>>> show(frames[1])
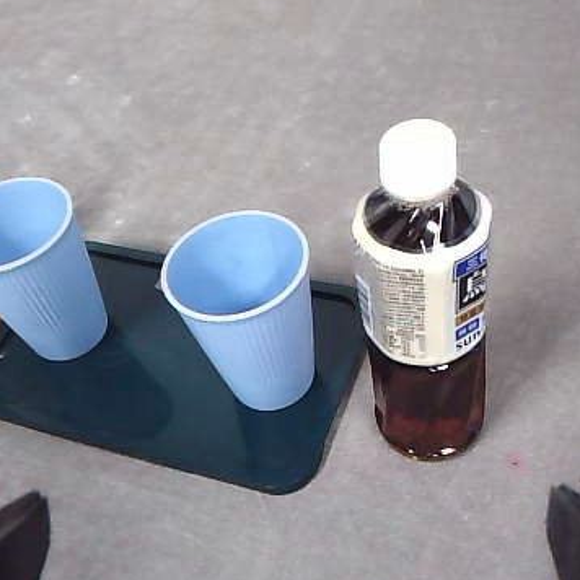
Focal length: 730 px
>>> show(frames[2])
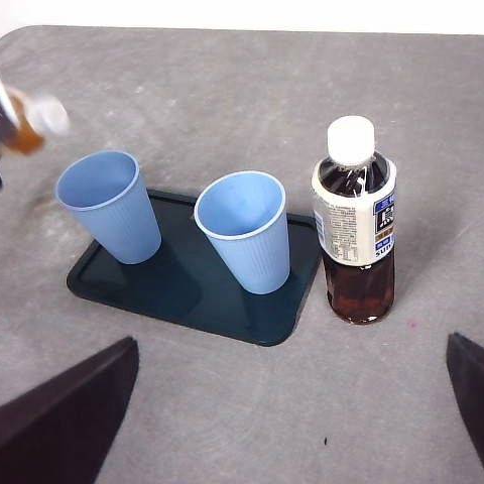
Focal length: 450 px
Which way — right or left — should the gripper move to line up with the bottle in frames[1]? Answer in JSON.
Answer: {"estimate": "right"}
